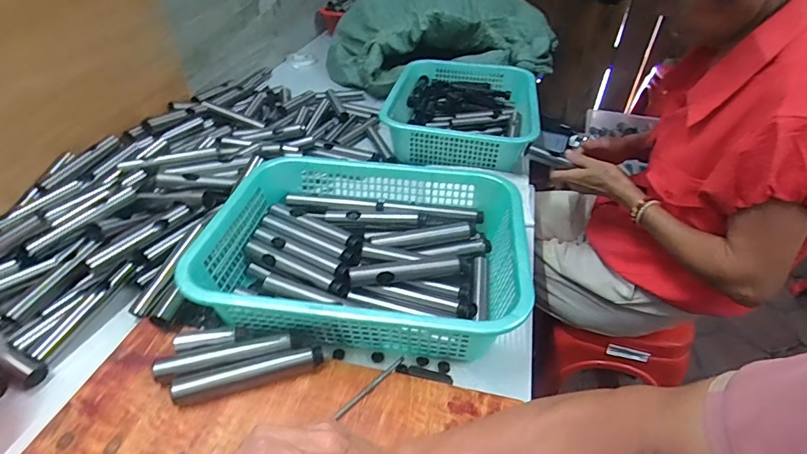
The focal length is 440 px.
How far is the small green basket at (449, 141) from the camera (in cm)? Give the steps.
Edges: (379, 111), (540, 124)
True size ≈ 35.5 cm
Size in pixels = √((540 − 379)² + (124 − 111)²) = 162 px
Depth = focal length × true size ÷ size in pixels = 440 × 35.5 ÷ 162 = 96.4 cm
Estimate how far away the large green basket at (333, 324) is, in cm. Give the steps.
Edges: (175, 268), (533, 302)
True size ≈ 47.2 cm
Size in pixels = √((533 − 175)² + (302 − 268)²) = 360 px
Depth = focal length × true size ÷ size in pixels = 440 × 47.2 ÷ 360 = 57.7 cm
